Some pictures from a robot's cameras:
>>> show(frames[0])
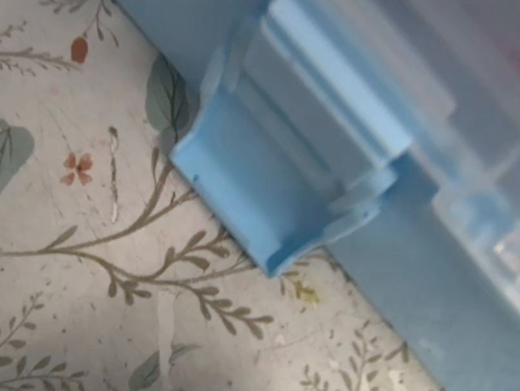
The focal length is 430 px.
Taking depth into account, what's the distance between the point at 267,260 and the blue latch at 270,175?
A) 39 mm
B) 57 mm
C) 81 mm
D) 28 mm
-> D
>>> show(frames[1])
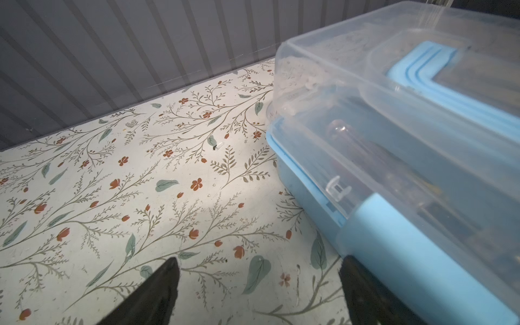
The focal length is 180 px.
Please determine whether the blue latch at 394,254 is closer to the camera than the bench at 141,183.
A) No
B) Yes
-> B
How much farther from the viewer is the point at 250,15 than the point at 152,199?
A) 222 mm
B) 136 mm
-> B
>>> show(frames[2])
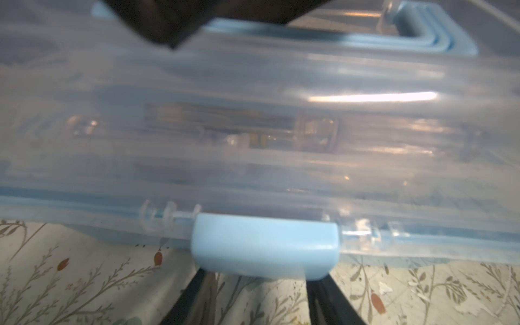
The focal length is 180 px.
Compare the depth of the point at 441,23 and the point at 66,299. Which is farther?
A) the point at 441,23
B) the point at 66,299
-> B
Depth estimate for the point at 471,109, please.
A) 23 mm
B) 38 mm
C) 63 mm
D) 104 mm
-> C
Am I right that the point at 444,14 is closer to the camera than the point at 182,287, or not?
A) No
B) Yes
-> B
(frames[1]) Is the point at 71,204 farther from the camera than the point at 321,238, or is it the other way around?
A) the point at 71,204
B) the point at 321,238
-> A
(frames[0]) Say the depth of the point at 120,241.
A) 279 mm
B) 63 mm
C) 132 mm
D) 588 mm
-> C
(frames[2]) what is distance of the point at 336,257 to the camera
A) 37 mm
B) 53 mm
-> B
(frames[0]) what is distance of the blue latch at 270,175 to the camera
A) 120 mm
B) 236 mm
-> A
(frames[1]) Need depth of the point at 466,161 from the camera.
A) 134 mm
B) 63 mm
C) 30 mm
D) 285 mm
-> B
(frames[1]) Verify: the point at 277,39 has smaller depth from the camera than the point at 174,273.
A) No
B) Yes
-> A
